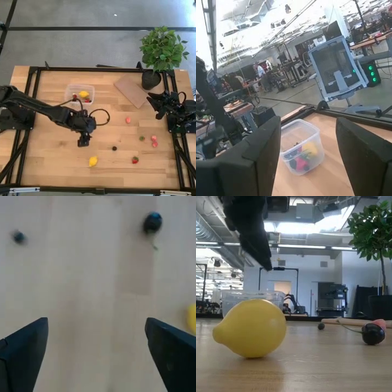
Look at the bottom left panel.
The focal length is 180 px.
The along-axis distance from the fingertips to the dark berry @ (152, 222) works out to 13.9 cm.
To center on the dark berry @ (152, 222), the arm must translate right.
